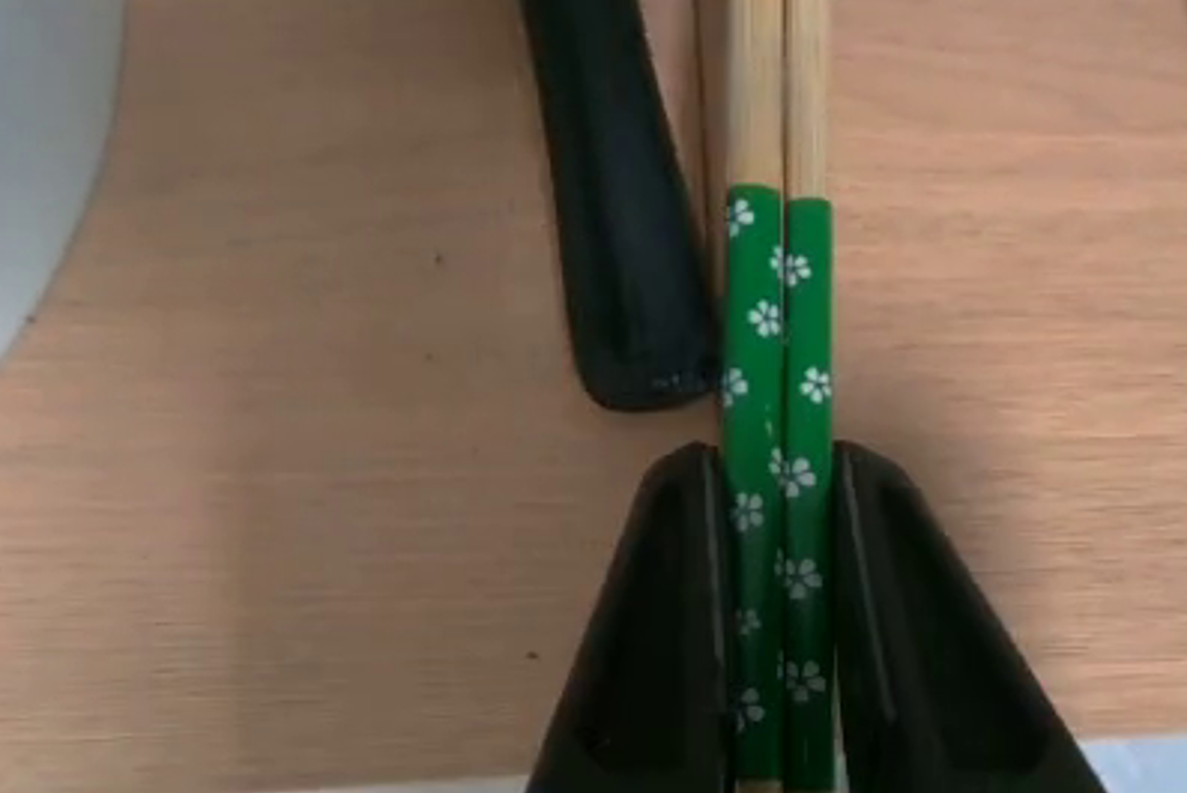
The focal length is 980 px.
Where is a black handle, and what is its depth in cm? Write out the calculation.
Pixel: (641, 321)
Opposite edges: (554, 190), (681, 170)
Size in pixels = √((681 − 554)² + (190 − 170)²) = 129 px
Real size ≈ 2.2 cm
Depth = focal length × real size / size in pixels = 980 × 2.2 / 129 = 16.7 cm
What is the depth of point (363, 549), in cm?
16.8
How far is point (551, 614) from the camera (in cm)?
16.9
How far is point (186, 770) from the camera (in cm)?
15.8
